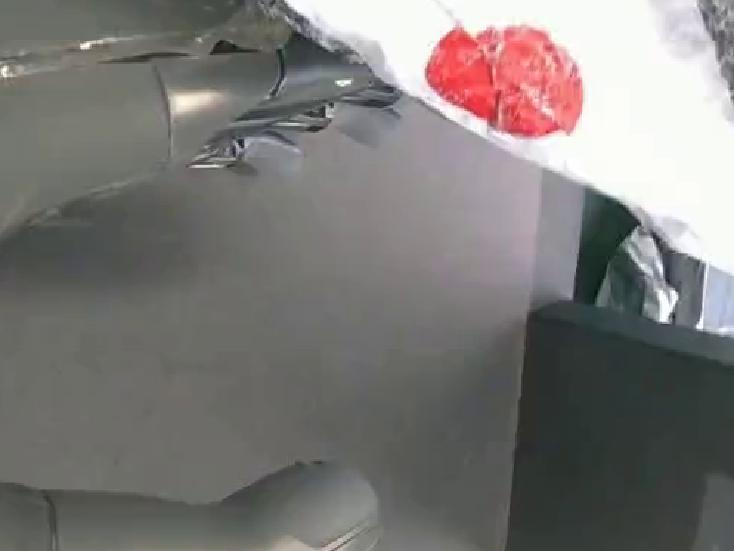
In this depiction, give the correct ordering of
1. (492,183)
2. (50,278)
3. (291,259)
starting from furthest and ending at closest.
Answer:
(492,183), (291,259), (50,278)

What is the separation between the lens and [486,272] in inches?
11.34

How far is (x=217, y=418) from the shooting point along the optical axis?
0.197 m

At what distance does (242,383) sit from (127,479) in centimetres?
4.4

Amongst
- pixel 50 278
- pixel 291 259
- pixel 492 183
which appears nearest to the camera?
pixel 50 278

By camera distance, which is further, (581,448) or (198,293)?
(581,448)

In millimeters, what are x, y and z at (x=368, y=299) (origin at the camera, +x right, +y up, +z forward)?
(1, -9, 236)

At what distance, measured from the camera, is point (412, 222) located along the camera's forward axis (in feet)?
0.805

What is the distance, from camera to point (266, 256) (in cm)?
19.8

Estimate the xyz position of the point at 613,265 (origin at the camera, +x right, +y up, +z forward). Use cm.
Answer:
(16.9, 0.7, 44.4)

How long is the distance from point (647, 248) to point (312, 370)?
300mm

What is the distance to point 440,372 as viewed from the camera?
0.278 meters

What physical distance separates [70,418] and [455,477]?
195mm

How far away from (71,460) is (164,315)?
4.5cm

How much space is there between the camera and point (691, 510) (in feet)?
0.899

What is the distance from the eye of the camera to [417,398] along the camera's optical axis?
0.885ft

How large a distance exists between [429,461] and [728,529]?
12.7cm

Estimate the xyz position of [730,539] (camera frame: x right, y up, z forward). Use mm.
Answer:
(151, -110, 263)

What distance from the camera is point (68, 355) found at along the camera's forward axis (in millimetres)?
159

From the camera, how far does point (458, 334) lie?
11.11 inches

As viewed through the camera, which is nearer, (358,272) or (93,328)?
(93,328)

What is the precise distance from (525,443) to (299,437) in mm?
158

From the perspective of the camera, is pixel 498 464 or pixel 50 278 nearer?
pixel 50 278
